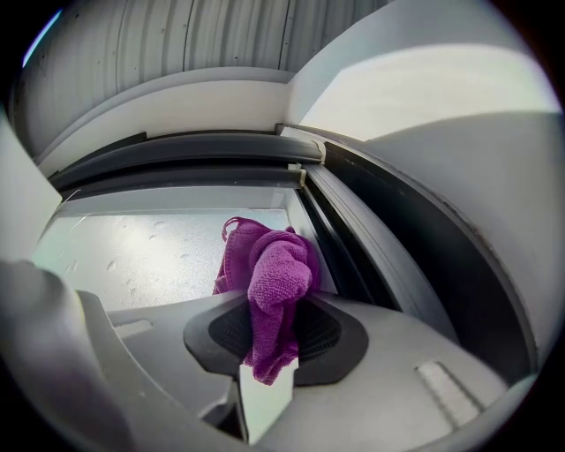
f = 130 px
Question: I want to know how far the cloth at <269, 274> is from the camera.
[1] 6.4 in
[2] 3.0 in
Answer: [2]

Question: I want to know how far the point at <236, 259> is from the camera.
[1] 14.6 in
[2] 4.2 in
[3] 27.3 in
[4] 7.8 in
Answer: [2]

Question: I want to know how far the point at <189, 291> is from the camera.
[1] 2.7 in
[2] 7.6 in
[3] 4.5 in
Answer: [3]

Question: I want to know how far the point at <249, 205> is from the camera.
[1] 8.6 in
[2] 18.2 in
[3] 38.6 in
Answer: [1]

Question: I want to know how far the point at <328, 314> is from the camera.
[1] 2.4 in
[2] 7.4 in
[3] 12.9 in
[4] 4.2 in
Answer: [1]

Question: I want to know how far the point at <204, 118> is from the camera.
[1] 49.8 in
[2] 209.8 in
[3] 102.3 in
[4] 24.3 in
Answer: [4]

